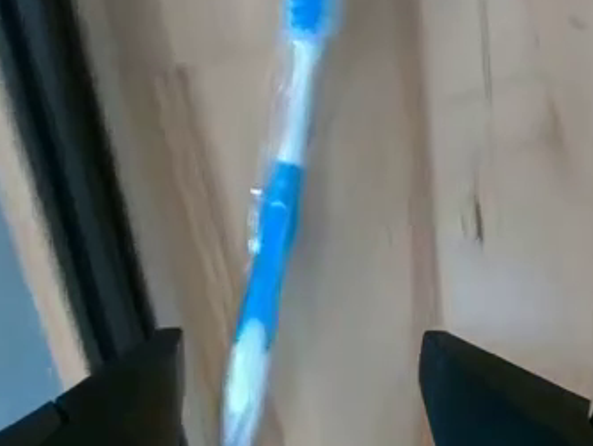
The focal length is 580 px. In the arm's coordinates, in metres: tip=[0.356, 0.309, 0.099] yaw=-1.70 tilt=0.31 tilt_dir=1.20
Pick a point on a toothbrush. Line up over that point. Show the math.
Toothbrush: pixel (311, 15)
Going straight down, the gripper lands at: (359, 263)
Offset right in the image ≈ -0.013 m
Offset up in the image ≈ 0.070 m
Image right, in the arm's axes = (cos(yaw), sin(yaw)) = (cos(-1.70), sin(-1.70)) = (-0.129, -0.992)
Image up, in the arm's axes = (-sin(yaw), cos(yaw)) = (0.992, -0.129)
Move = offset right × image right + offset up × image up = -0.013 × (-0.129, -0.992) + 0.070 × (0.992, -0.129) = (0.071, 0.004) m
Goal = tip + move = (0.356, 0.309) + (0.071, 0.004) = (0.427, 0.313) m
Distance to move = √(0.071² + 0.004²) = 0.071 m
Lined up already (within 0.02 m)? 0.071 ≥ 0.02, so no
